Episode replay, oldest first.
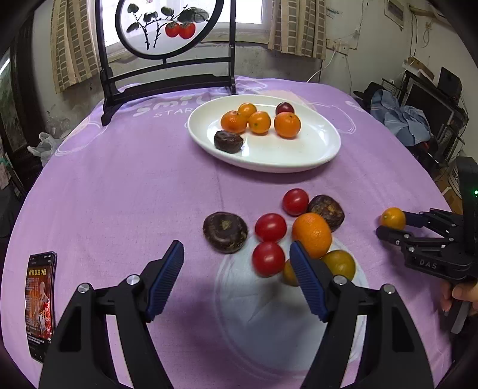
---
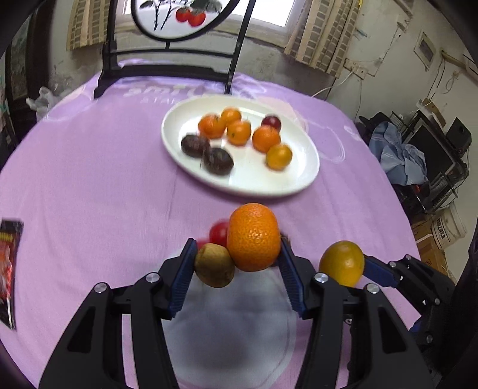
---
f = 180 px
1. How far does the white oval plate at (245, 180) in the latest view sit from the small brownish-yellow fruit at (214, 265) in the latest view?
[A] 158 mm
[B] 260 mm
[A]
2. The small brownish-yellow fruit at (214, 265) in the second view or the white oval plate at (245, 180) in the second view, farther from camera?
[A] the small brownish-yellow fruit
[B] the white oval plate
[B]
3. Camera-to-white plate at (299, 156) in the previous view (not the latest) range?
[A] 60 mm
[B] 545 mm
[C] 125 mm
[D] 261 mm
[D]
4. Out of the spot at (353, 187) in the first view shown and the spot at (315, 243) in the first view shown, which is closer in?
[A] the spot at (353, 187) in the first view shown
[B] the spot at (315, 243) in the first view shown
[B]
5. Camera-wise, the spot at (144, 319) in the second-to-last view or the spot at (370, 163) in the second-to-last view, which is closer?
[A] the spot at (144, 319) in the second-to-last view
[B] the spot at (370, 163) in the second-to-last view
[A]
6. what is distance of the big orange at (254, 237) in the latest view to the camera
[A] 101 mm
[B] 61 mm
[A]
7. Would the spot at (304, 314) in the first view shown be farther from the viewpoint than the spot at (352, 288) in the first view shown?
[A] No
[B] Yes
[B]
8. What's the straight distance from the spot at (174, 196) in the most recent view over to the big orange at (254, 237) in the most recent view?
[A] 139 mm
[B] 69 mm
[A]
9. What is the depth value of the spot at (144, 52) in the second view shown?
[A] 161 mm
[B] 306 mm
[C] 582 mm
[B]
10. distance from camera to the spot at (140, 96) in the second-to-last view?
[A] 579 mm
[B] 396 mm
[B]
